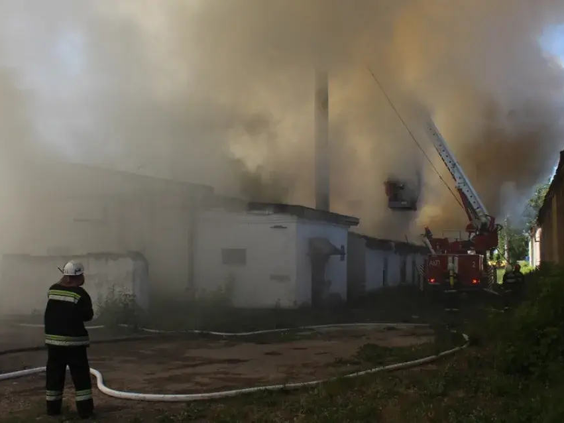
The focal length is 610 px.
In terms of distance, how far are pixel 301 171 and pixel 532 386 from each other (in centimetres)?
1330

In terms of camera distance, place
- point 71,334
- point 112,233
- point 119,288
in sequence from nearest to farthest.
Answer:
point 71,334, point 119,288, point 112,233

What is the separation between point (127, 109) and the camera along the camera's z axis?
43.6 feet

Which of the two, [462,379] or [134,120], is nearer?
[462,379]

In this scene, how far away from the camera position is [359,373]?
5940mm

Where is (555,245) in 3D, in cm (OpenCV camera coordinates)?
(640, 80, 1451)

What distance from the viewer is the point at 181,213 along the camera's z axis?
49.3ft

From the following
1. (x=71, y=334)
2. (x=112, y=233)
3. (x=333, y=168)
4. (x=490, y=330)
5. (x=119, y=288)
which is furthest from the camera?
(x=333, y=168)

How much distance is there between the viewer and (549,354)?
5.54 metres

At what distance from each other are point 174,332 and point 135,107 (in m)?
5.46

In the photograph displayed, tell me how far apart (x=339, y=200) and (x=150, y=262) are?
27.7 feet

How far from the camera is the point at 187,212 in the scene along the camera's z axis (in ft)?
49.2

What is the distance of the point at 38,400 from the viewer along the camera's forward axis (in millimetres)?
5367

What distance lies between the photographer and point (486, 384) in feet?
17.4

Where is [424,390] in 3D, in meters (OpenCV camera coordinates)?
(1.20, 1.51, 5.19)

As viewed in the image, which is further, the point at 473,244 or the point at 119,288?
the point at 473,244

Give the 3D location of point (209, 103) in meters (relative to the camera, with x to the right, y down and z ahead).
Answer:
(-1.62, -2.41, 13.69)

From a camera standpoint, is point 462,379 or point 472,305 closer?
point 462,379

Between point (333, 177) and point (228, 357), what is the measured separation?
500 inches

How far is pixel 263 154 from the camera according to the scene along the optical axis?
54.4 feet

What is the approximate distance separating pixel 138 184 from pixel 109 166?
3.16 feet

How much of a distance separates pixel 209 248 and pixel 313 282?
108 inches

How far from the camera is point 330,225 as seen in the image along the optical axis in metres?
16.2
